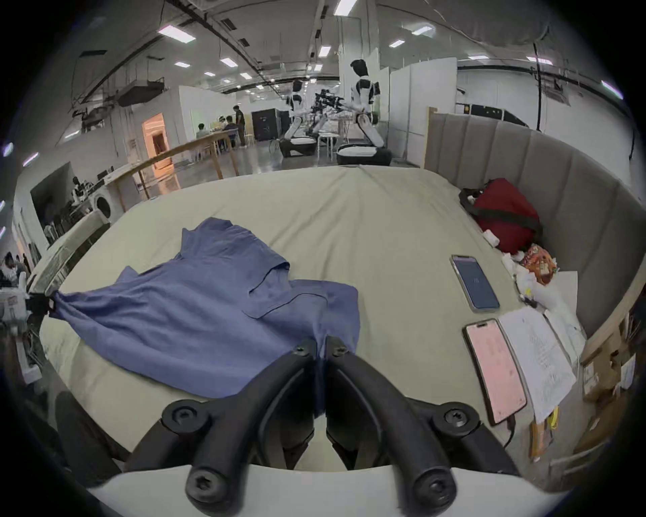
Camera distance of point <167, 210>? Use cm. I'd say 68 centimetres.
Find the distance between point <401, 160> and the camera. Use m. Its depth is about 2.83 metres.
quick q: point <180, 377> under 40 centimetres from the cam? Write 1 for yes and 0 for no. 1
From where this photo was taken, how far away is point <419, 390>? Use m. It's 0.18 metres away.
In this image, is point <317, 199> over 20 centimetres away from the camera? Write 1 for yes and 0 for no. 1
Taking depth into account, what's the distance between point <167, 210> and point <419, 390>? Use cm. Approximately 106 centimetres.
